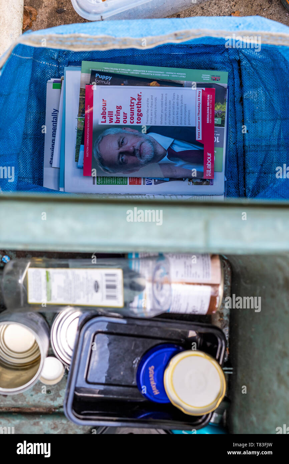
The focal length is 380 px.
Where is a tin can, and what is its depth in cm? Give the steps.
Location: (65, 334)
Endpoints: (61, 362), (69, 306)
Apparent size = sqrt((69 - 61)^2 + (362 - 306)^2) = 57 px
Real size ≈ 6.8 cm
Distance = focal length * real size / apparent size = 380 * 6.8 / 57 = 45.3 cm
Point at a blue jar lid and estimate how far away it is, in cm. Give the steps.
Location: (155, 371)
Endpoints: (147, 399), (164, 343)
Apparent size = sqrt((164 - 147)^2 + (399 - 343)^2) = 59 px
Real size ≈ 6.7 cm
Distance = focal length * real size / apparent size = 380 * 6.7 / 59 = 43.2 cm
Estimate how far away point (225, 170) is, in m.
0.638
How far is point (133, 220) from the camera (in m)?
0.305
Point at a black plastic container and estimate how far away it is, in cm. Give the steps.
Location: (119, 368)
Endpoints: (65, 397), (223, 335)
Apparent size = sqrt((223 - 65)^2 + (397 - 335)^2) = 170 px
Real size ≈ 20.4 cm
Distance = focal length * real size / apparent size = 380 * 20.4 / 170 = 45.6 cm
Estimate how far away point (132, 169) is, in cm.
62.5
